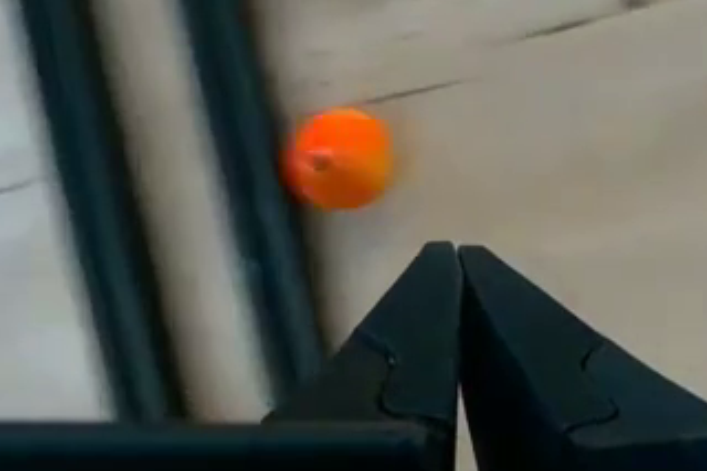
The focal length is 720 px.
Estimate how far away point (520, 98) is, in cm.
22.2
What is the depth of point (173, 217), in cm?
24.3
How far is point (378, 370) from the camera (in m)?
0.068
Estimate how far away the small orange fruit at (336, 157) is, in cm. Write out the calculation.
Physical size: about 3.0 cm
Edges: (333, 109), (341, 208)
Size in the image = sqrt((341 - 333)^2 + (208 - 109)^2) = 99 px
Distance = focal length * physical size / size in the image = 720 * 3.0 / 99 = 21.8 cm
